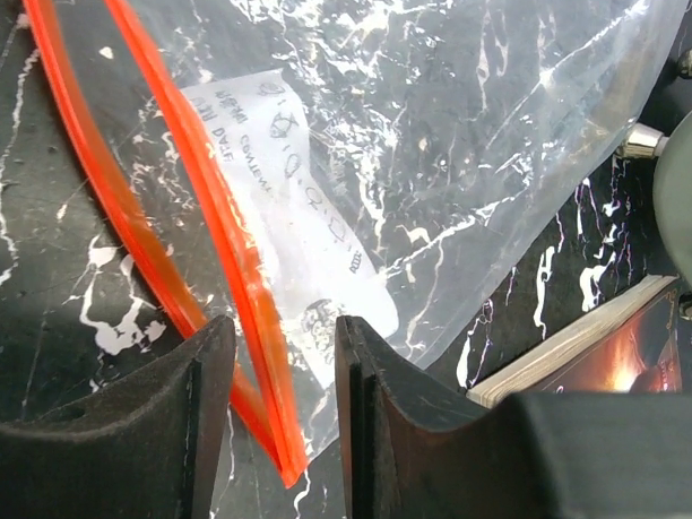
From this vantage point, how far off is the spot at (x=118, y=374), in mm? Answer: 172
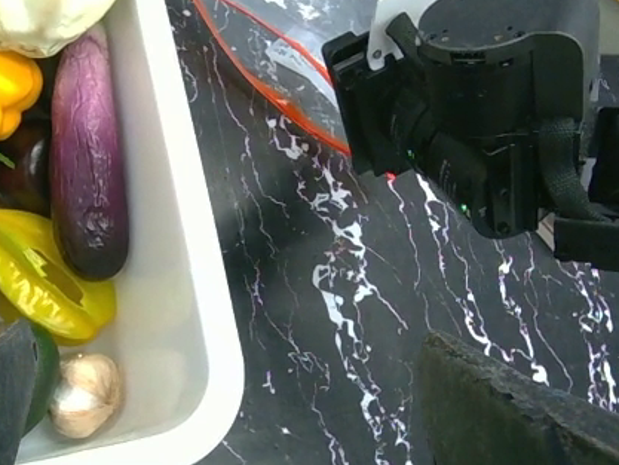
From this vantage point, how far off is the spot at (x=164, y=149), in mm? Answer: 311
